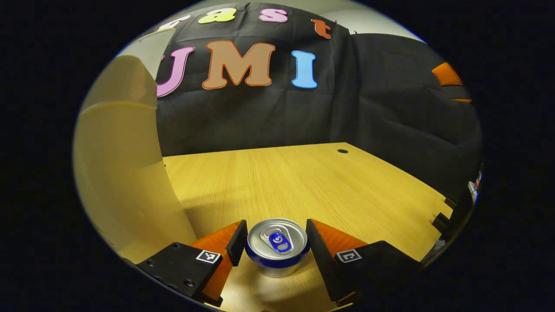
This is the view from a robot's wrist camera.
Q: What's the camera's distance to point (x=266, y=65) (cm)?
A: 51.3 centimeters.
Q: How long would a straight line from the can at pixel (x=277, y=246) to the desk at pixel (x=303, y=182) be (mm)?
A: 283 millimeters.
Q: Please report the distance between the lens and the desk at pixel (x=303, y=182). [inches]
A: 14.8 inches.
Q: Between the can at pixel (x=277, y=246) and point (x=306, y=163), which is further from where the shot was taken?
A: Point (x=306, y=163).
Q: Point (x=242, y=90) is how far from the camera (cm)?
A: 53.7 centimeters.
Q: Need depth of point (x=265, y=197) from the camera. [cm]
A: 30.7 centimeters.
